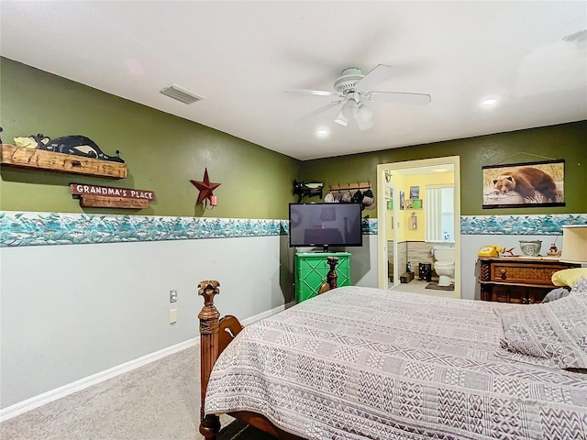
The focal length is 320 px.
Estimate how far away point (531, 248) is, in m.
3.492
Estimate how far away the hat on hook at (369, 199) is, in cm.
484.4
